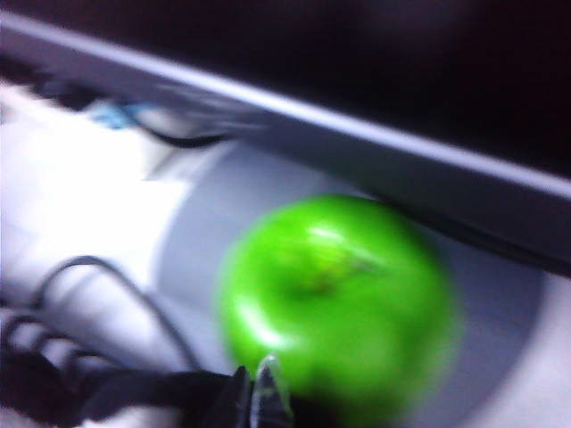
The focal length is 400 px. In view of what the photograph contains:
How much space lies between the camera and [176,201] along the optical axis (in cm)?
26.0

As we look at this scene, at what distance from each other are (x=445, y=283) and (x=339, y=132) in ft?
0.243

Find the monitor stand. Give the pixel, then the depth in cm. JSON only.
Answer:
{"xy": [508, 312], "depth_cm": 18.0}

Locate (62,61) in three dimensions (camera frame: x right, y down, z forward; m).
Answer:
(-0.065, -0.043, 0.116)

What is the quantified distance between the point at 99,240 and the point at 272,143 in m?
0.205

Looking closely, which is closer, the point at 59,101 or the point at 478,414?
the point at 478,414

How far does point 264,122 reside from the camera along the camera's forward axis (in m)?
0.083

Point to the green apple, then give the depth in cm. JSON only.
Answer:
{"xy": [335, 300], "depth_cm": 11.6}

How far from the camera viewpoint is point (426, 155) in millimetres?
64

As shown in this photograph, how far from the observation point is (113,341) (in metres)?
0.214

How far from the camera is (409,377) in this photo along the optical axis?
11.2 centimetres

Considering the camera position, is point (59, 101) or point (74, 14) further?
point (59, 101)

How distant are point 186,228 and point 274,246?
0.113 meters

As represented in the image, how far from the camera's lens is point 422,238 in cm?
13.2

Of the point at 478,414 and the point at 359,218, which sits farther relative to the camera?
the point at 478,414

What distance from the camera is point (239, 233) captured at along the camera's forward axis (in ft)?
0.732

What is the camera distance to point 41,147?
31.8 cm

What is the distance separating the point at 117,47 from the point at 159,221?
0.169m

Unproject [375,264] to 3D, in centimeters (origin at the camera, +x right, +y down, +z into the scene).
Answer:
(2.5, 1.5, 11.9)
